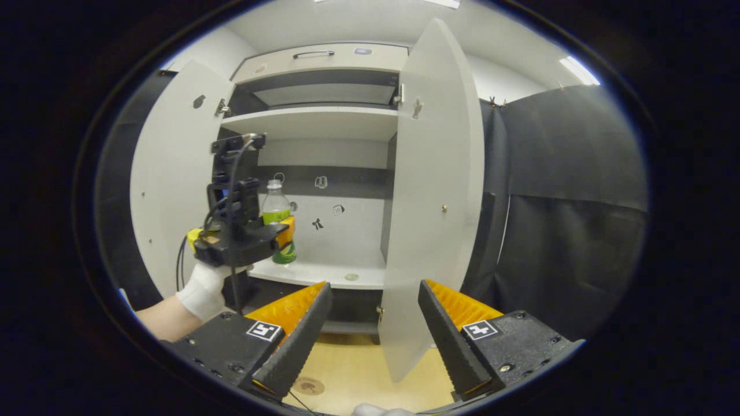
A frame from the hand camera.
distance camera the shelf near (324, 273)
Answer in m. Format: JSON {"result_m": 0.474}
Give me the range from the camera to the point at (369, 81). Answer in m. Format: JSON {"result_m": 0.408}
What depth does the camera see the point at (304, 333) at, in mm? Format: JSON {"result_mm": 80}
